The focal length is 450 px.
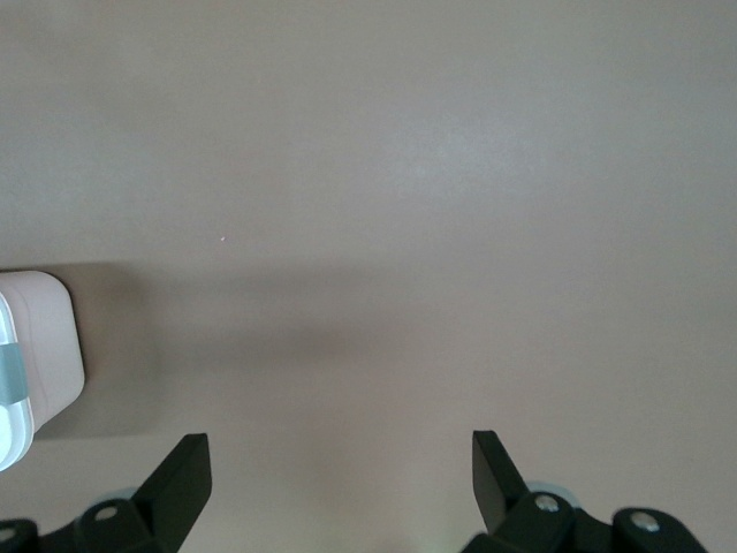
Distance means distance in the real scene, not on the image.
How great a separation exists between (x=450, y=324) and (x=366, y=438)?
8.04 inches

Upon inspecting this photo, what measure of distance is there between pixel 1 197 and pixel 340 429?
0.562m

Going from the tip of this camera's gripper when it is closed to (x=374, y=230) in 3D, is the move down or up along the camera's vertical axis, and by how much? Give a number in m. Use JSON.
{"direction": "up", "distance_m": 0.122}

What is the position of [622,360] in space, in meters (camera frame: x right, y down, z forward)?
(0.341, 0.111, 0.600)

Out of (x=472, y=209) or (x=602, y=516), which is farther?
(x=602, y=516)

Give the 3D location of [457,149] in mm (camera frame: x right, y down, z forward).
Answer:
(110, -164, 564)

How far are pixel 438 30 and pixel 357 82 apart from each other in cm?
11.6

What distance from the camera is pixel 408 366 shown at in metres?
0.615

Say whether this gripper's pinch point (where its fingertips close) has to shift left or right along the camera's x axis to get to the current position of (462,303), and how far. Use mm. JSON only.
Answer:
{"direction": "right", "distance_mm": 133}

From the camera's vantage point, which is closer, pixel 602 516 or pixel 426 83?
pixel 426 83

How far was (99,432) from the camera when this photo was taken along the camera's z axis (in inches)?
25.71

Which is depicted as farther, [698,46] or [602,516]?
[602,516]

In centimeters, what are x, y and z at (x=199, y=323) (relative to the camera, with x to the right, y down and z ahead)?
(-23.8, 6.2, 61.8)

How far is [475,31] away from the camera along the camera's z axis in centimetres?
54.0

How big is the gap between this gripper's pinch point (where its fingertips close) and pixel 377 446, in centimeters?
50.7

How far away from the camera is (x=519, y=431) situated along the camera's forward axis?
62.4 cm

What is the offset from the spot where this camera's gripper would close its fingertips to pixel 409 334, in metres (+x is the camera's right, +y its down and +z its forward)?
(0.063, 0.017, 0.444)

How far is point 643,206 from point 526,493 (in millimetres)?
567

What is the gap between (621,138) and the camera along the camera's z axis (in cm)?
55.3

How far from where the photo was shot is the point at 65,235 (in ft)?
1.985

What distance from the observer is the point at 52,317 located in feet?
1.828

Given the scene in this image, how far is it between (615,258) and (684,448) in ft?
0.959

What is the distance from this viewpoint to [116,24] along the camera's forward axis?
556mm

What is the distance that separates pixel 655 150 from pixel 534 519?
0.595 metres

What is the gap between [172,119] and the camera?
573 mm
